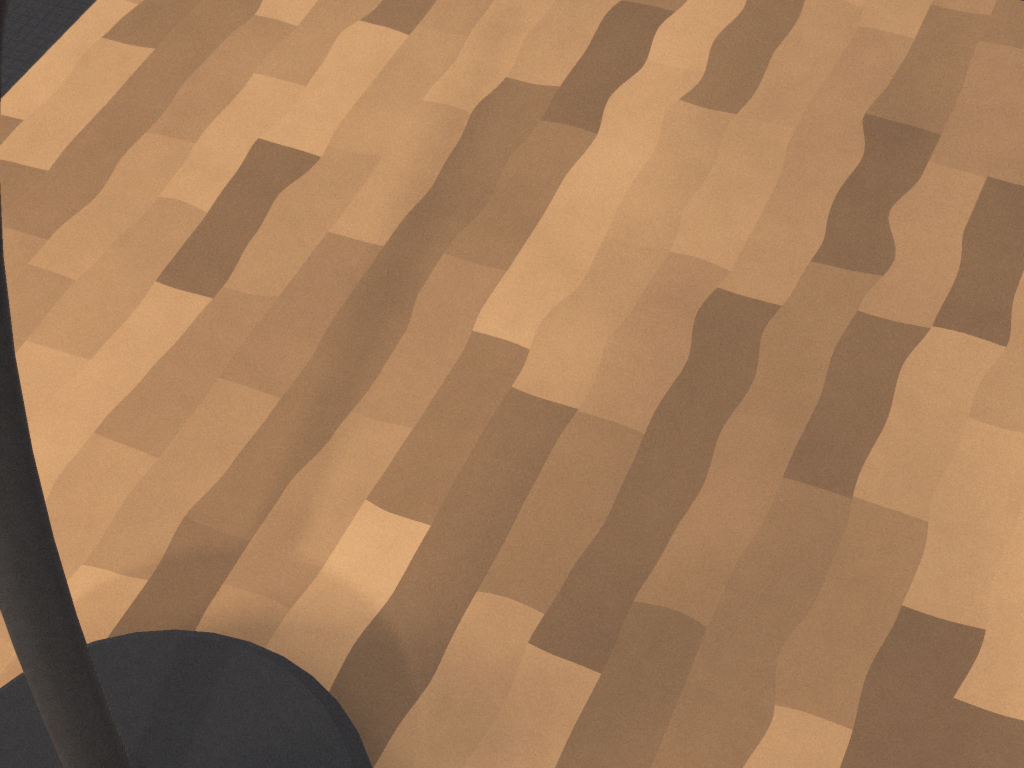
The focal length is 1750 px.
the depth at pixel 77,204 in inches?

Pixel 77,204 lies at roughly 25.8 inches from the camera.

Does pixel 65,550 appear closer to the camera than pixel 584,102 in this picture?

Yep

How far does pixel 580,215 lie from the point of view of this shot in inches?

Pixel 580,215 appears at a camera distance of 25.0 inches.

